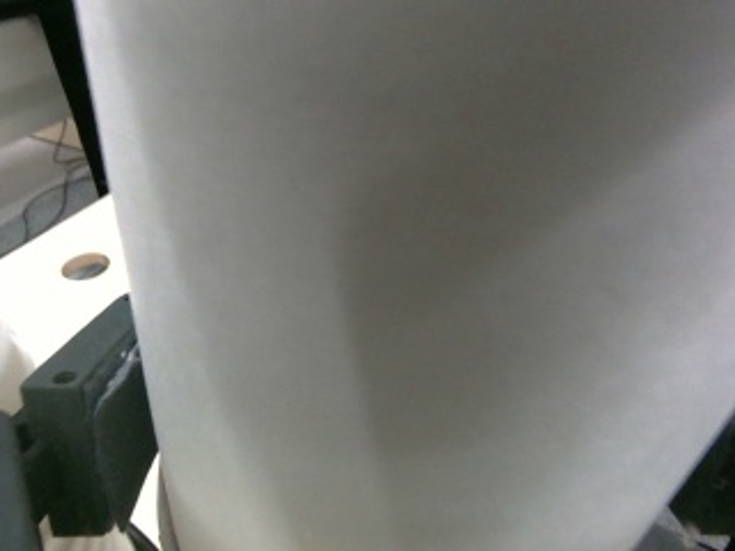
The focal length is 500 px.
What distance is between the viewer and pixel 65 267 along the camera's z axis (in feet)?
1.650

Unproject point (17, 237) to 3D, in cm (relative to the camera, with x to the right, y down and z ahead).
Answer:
(-117.2, -12.7, 157.6)

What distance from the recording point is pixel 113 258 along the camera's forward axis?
0.524 meters

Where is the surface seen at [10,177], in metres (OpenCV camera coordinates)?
(-1.336, -0.366, 1.759)

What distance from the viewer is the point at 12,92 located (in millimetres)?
1521

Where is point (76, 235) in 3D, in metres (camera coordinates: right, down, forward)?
(-0.332, -0.046, 0.545)

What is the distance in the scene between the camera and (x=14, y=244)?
5.084ft

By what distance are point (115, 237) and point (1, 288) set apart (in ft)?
0.410

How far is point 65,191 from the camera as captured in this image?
180.9cm

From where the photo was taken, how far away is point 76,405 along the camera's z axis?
0.209 feet

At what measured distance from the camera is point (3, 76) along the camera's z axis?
147.0cm

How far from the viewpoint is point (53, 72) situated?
5.431 ft

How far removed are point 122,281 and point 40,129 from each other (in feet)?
5.138

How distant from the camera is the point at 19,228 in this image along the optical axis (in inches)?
63.40
